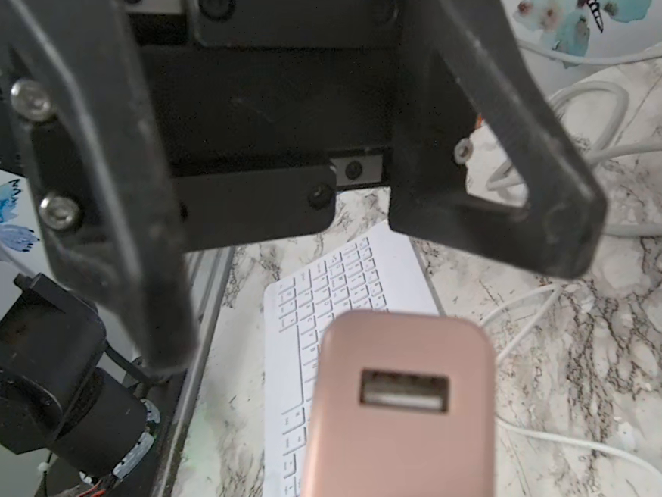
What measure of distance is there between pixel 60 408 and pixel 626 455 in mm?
345

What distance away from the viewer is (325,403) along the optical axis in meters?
0.074

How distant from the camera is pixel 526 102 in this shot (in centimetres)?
8.2

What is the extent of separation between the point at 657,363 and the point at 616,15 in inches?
16.21

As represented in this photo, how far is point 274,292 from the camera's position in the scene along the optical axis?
1.621 feet

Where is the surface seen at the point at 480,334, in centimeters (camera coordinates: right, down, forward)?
(2.3, 1.2, 7.7)

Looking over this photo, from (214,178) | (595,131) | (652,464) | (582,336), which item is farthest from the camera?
(595,131)

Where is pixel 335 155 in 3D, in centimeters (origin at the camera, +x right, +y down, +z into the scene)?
(0.2, -2.0, 12.2)

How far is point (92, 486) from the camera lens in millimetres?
412

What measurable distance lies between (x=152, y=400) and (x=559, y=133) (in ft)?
1.464

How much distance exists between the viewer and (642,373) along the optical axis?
26.6cm

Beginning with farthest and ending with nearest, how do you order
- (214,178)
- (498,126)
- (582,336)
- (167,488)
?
(167,488), (582,336), (214,178), (498,126)

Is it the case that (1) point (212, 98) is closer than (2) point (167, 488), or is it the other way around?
(1) point (212, 98)

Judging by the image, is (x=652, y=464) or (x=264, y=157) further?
(x=652, y=464)

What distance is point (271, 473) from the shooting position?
0.346 m

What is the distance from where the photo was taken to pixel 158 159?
0.205 feet

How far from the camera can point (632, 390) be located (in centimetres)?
26.3

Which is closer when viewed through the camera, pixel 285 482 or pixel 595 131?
pixel 285 482

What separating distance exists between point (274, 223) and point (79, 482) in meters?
0.400

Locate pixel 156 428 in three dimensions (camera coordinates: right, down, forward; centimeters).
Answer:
(-14.2, 13.9, 43.1)

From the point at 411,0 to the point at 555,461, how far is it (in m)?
0.240

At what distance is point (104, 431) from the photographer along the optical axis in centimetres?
39.7

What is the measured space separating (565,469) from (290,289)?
0.292 m
